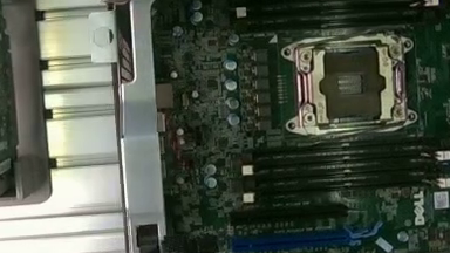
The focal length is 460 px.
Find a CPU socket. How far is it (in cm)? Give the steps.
Location: (349, 77)
Edges: (296, 87), (404, 80)
Span in the image = √((404 − 296)² + (87 − 80)²) = 108 px
Actual span ≈ 8.3 cm
Distance = focal length × actual span / span in the image = 460 × 8.3 / 108 = 35.4 cm
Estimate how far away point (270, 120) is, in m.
0.350
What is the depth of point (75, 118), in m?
0.370
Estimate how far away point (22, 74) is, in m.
0.363
